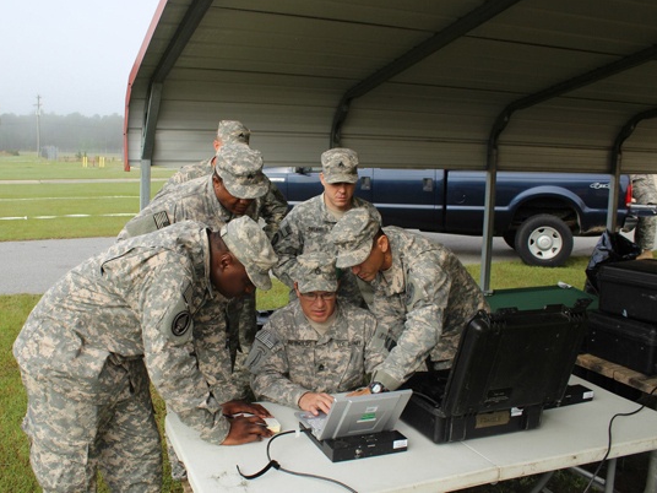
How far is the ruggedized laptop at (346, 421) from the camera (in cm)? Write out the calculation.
Edges: (295, 414), (408, 402)
True size ≈ 36.0 cm
Apparent size = √((408 − 295)² + (414 − 402)²) = 114 px
Focal length ≈ 640 px
Depth = focal length × true size / apparent size = 640 × 36.0 / 114 = 202.1 cm
